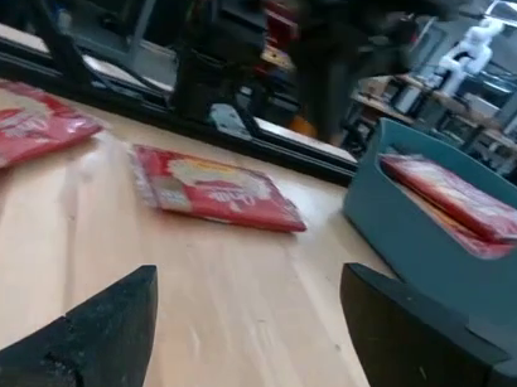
> How far from the tips of my gripper is the basket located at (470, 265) (mm)? No need to be exact.
~325 mm
> How far ahead of your fingertips is the packets, counting only the way the gripper faces (mm)? No need to be exact.
~275 mm
> Tell me the sideways distance I'd have to cover to line up with the packets. Report lengths in mm. No need to be exact.
left: 6 mm
